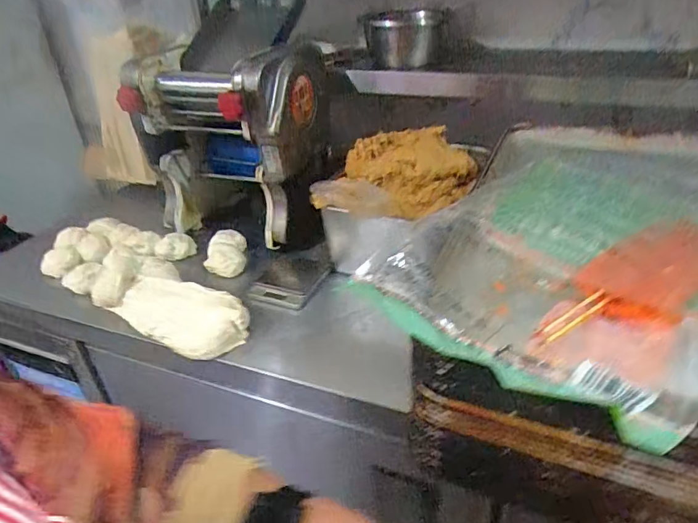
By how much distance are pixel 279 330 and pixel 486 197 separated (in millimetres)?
443

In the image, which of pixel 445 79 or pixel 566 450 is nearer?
pixel 566 450

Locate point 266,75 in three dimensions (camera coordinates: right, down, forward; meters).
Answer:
(-0.144, -0.326, 0.859)

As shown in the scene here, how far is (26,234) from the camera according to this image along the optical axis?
1538mm

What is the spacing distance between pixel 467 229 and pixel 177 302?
1.658ft

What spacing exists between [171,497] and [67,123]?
1560 millimetres

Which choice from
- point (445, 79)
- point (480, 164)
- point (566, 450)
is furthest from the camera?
point (445, 79)

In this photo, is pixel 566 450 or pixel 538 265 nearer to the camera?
pixel 566 450

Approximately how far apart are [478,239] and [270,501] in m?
0.304

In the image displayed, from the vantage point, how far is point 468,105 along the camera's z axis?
3.549 ft

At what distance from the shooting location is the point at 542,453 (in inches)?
17.54

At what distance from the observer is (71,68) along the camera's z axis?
1.430 meters

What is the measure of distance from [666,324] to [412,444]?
275mm

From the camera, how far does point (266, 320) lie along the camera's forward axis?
83.8 centimetres

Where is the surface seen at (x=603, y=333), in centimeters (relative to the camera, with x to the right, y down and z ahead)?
(22.9, 6.5, 44.0)

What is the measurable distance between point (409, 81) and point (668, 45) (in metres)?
0.541

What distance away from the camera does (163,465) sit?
312 mm

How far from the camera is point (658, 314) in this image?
447mm

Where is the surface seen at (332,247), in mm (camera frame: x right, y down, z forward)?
(-31, -27, 937)

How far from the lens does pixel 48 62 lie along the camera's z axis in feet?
4.765

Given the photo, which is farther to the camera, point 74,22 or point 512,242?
point 74,22

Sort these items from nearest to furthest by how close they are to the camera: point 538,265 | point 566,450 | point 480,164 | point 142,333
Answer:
point 566,450
point 538,265
point 142,333
point 480,164

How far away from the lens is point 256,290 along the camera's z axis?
0.853 metres
